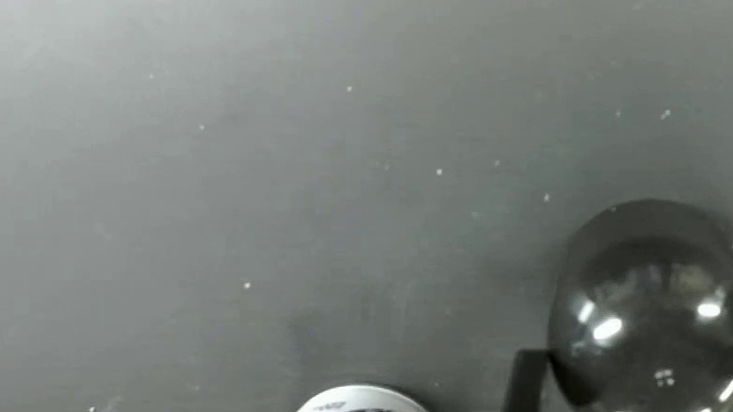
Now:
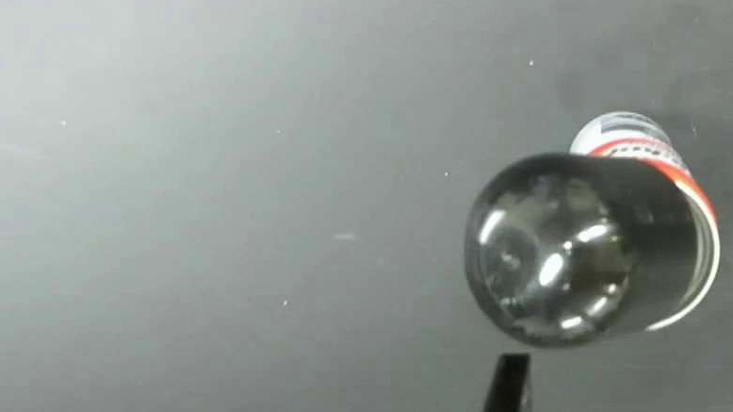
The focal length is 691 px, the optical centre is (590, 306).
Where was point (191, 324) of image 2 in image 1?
out of view
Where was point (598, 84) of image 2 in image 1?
[353, 341]
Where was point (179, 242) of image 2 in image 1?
out of view
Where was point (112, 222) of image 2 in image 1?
out of view
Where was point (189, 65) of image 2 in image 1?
out of view
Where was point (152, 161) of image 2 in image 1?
out of view
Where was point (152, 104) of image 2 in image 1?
out of view
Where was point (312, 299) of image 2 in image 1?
out of view
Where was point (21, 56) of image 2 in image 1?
out of view
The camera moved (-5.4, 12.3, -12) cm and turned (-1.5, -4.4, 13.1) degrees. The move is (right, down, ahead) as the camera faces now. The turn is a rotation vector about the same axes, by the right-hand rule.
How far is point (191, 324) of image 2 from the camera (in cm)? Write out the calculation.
Same point in image 1: out of view, so can't triangulate
Estimated depth ≈ 37.7 cm
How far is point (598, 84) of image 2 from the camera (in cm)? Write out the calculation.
Same point in image 1: (353, 341)
Lens distortion: small
Without the rotation = (353, 341) rotated by (1.5, 4.4, -13.1) degrees = (422, 368)
Disparity in y = 368 - 84 = 284 px
Pixels from centre = 368 - 306 = 62 px
Depth = (focal length * move down - pixels from centre * move ahead) / disparity = (691 * 12.3 - 62 * (-12)) / 284 = (8499.3 - (-744)) / 284 = 9243.3 / 284 = 32.5 cm
